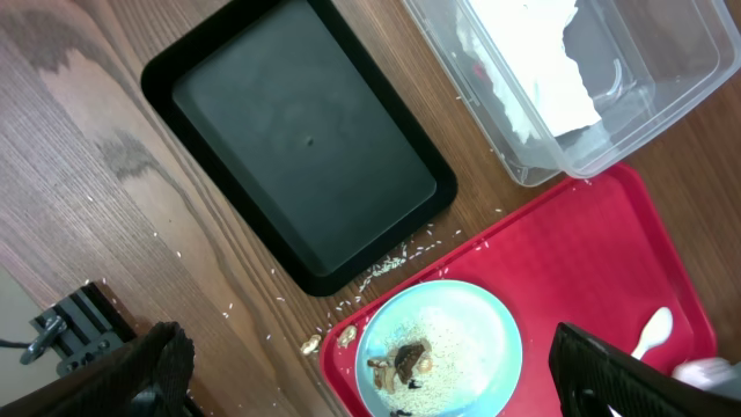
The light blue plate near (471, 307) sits 35.4cm from the gripper's fingertips.
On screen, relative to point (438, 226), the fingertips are lower.
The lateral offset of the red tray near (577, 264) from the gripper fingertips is 23.9cm to the right.
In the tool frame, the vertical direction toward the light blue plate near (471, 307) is down.
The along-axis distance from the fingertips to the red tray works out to 29.1cm.
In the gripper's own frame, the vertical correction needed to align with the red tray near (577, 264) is 17.6cm down.
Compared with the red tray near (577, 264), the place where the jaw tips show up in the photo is lower.
